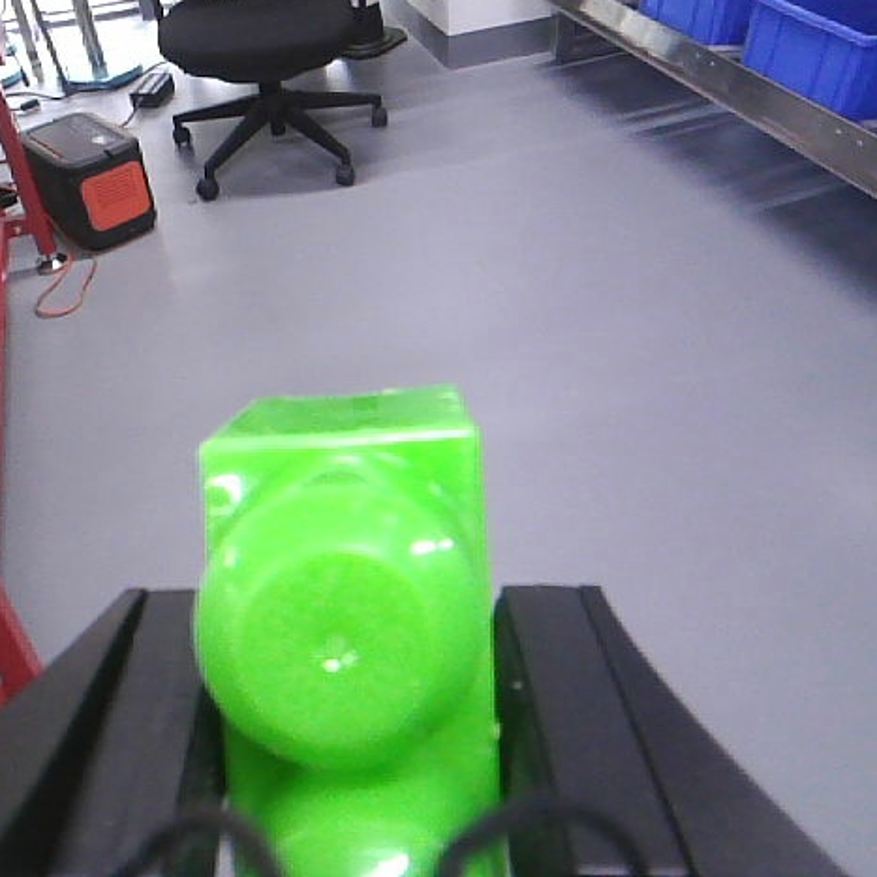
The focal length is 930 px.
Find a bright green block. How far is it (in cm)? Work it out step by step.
Location: (340, 541)
Edge pixels: (194, 644), (492, 628)
Span in the image = √((492 − 194)² + (644 − 628)²) = 298 px
Actual span ≈ 2.8 cm
Depth = focal length × actual span / span in the image = 930 × 2.8 / 298 = 8.7 cm
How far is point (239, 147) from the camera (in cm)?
253.5
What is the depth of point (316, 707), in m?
0.085
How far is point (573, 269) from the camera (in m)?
2.111
